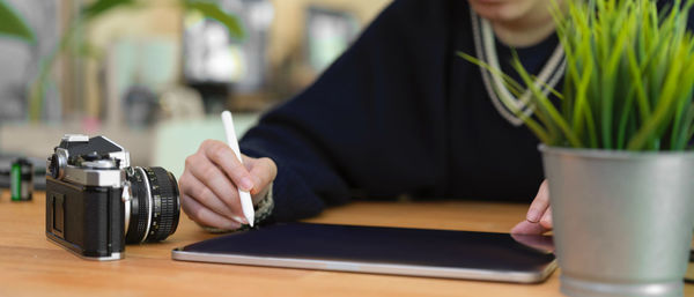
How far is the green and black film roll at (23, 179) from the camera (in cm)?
106.2
